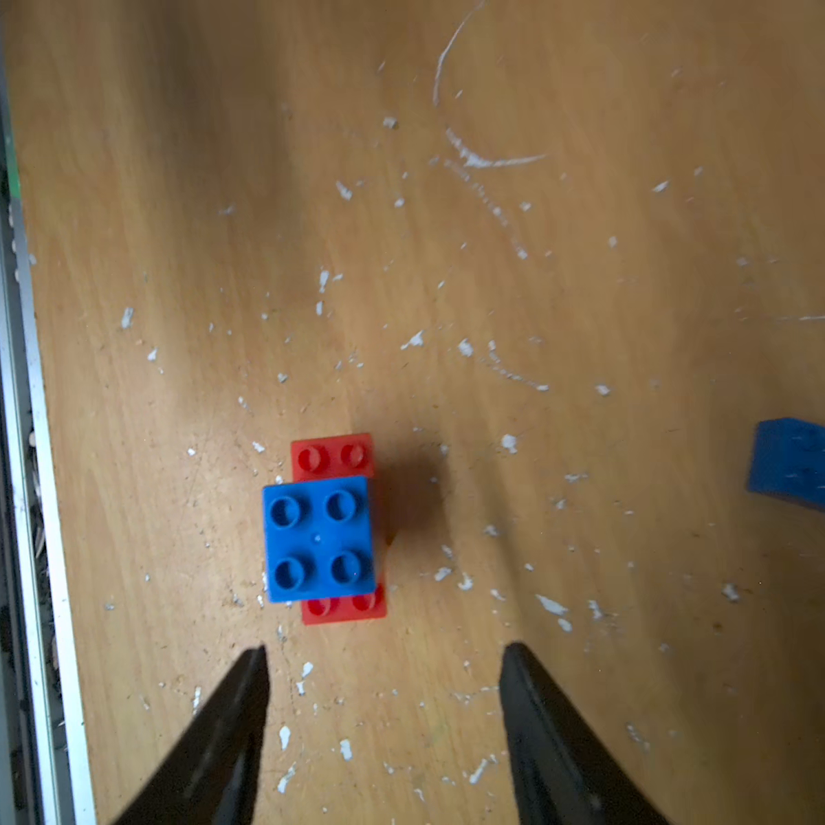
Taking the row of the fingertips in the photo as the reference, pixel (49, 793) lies below it.
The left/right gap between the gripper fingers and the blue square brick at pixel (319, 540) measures 1.6 centimetres to the left.
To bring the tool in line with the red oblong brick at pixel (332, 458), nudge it left.
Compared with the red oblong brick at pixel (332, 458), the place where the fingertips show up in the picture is lower.
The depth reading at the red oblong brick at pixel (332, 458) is 17.4 centimetres.
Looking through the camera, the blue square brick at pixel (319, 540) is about 13.3 centimetres away.
